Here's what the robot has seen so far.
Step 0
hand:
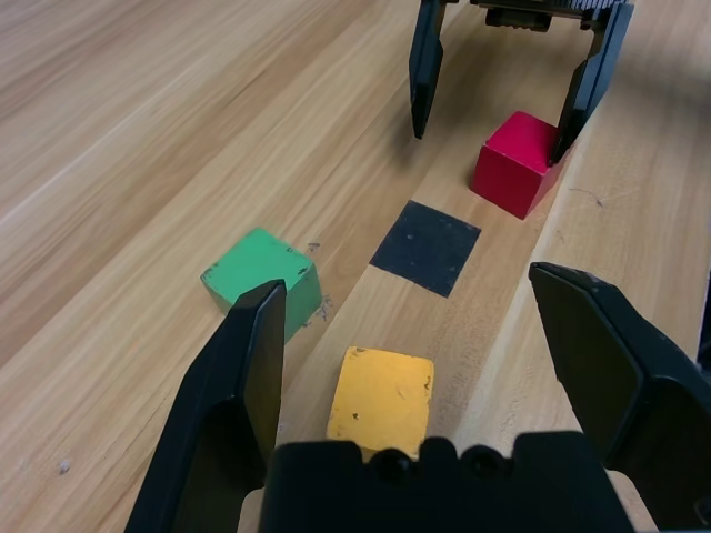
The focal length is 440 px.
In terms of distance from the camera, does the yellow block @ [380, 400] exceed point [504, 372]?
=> No.
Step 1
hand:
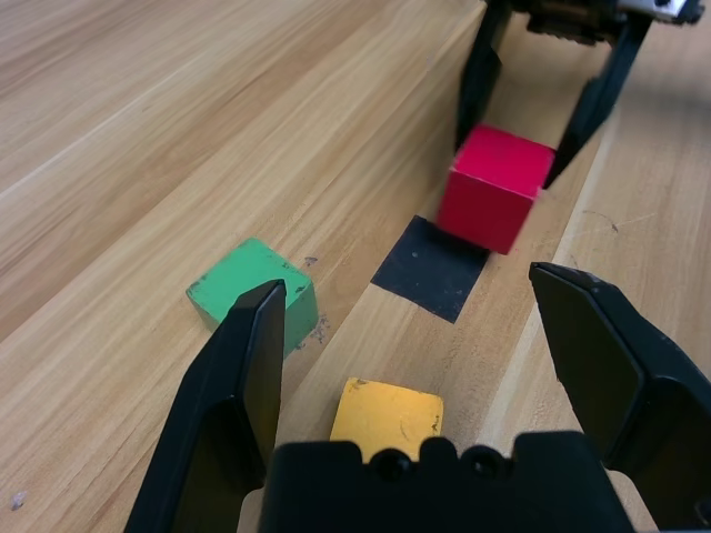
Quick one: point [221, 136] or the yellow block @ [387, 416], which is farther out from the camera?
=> Point [221, 136].
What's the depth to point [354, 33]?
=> 37.2 centimetres.
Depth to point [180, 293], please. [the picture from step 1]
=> 23.5 centimetres.
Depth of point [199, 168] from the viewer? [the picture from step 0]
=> 30.4 centimetres.
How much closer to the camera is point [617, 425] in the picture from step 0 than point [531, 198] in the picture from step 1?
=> 11.2 centimetres.
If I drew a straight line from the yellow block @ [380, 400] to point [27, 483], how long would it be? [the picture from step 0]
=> 17.1 centimetres.
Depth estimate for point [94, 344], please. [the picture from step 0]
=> 23.7 centimetres.
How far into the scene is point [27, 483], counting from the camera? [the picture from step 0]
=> 20.1 centimetres.
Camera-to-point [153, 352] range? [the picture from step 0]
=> 23.4 centimetres.
